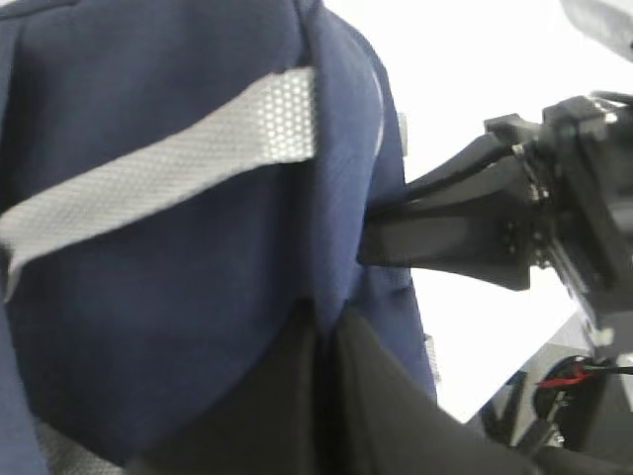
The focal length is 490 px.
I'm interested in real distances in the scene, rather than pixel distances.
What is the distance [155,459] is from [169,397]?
0.284 ft

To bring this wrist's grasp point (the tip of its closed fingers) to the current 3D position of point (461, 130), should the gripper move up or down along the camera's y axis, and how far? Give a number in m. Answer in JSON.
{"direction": "up", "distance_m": 0.137}

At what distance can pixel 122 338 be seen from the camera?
0.137 m

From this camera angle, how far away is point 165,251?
0.436ft

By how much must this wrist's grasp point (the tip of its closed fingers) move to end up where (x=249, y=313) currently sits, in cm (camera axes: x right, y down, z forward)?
(-2.1, -0.6, 1.3)

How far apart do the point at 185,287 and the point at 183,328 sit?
0.011 meters

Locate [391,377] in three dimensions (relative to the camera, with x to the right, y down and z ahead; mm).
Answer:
(13, 26, 82)

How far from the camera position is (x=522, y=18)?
0.662 meters

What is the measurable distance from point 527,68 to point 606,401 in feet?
3.641

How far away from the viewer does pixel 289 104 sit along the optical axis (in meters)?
0.108

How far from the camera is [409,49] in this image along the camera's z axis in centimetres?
51.3

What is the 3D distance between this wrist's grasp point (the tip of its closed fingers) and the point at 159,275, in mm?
50

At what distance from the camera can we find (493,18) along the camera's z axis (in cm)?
61.6

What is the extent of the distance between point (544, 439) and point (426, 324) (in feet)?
0.865

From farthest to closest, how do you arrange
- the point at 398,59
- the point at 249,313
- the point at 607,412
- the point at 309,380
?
the point at 607,412
the point at 398,59
the point at 249,313
the point at 309,380

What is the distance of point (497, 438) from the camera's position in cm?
168.1

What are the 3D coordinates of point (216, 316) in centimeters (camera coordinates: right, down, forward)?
(-2.8, 2.6, 13.4)

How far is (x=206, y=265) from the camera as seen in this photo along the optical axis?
0.132 metres

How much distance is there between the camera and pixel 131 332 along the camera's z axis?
13.6 cm

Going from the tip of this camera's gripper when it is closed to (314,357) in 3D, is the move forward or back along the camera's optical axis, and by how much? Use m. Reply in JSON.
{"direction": "back", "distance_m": 0.028}

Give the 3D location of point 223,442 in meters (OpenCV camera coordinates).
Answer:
(-0.011, 0.027, 0.060)

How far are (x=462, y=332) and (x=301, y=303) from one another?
493 mm

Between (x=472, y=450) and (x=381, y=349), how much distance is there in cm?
3.3

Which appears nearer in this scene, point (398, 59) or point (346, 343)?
point (346, 343)

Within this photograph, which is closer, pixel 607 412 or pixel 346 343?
pixel 346 343

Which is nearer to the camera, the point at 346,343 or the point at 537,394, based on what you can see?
the point at 346,343

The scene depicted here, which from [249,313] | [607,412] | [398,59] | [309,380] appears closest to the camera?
[309,380]
